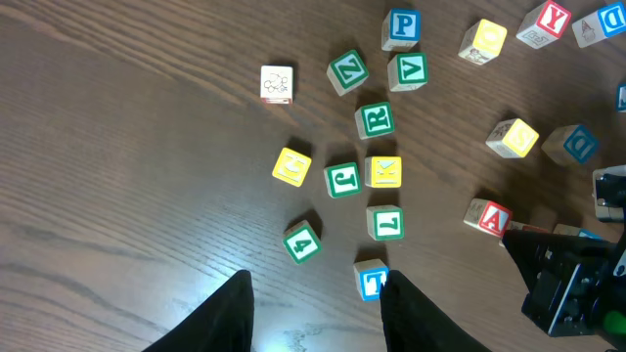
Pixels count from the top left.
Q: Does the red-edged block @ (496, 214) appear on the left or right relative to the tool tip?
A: right
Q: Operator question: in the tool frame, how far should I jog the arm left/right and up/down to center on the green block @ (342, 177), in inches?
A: right: 1.1 in; down: 2.6 in
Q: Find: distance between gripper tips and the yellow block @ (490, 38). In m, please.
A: 0.330 m
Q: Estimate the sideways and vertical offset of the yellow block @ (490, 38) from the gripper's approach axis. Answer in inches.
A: right: 6.9 in; up: 2.3 in
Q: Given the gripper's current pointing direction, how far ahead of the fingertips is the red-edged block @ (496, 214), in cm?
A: 20.2 cm
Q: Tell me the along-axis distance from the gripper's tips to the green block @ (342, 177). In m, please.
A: 0.207 m
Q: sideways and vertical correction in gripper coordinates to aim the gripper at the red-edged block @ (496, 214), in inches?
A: right: 7.3 in; down: 4.1 in
